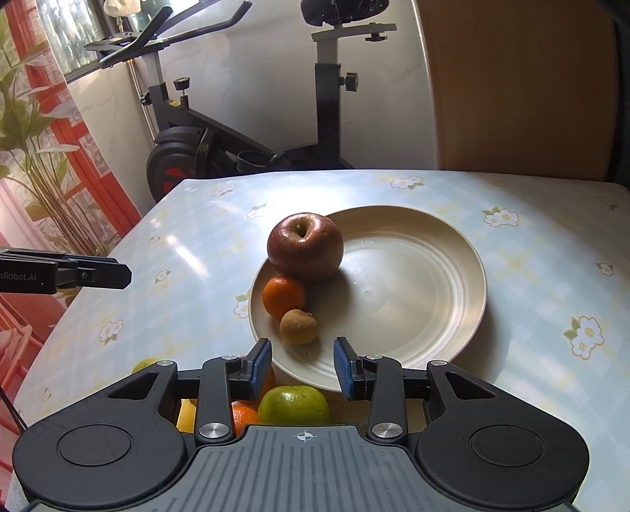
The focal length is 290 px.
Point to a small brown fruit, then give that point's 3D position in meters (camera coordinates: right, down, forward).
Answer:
(298, 326), at (-0.002, 0.037, 0.215)

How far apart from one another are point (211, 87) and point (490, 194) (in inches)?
44.35

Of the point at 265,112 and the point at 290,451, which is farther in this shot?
the point at 265,112

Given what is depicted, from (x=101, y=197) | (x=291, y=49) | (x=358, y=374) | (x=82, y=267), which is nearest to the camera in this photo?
(x=358, y=374)

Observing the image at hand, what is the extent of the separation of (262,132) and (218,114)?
0.214 meters

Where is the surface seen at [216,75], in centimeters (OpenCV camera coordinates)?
(-33.3, -79.2, 93.4)

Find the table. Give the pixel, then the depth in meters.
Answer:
(532, 276), 0.205 meters

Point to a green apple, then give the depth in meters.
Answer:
(293, 406), 0.151 meters

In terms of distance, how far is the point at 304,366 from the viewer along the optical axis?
0.684ft

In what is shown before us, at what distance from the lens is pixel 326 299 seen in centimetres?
25.3

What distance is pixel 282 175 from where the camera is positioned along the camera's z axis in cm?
47.1

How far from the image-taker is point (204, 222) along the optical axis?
427 millimetres

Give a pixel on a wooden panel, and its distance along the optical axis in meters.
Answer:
(520, 87), 0.244 meters

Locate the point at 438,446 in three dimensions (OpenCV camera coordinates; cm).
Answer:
(2.8, 3.4, 4.7)

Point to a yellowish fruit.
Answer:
(146,364)

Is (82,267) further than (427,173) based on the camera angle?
No

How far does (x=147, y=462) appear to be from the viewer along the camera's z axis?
0.043 meters

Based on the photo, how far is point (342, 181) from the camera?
402 mm

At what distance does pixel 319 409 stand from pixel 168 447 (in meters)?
0.118

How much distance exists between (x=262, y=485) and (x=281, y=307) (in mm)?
193

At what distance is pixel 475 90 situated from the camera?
28.1cm

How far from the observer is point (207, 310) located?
29.3 cm

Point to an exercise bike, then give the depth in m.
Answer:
[231,136], 0.822 m
